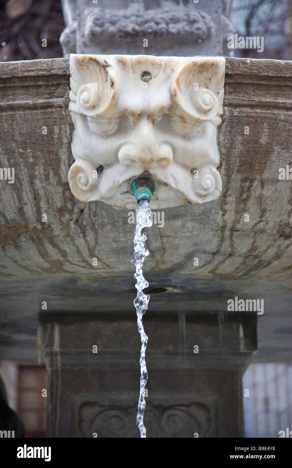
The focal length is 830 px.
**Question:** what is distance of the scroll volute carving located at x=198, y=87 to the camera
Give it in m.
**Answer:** Depth: 1.568 meters.

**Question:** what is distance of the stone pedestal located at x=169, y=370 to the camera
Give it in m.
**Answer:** Depth: 2.240 meters.

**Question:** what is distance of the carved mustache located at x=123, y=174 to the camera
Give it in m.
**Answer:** Depth: 1.597 meters.

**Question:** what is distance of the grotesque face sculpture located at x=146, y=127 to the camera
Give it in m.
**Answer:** Depth: 1.560 meters.

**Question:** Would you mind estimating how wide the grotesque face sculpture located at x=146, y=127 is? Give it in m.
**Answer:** Around 0.289 meters across.

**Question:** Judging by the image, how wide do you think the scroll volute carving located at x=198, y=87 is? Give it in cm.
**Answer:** I'd estimate 9.2 centimeters.

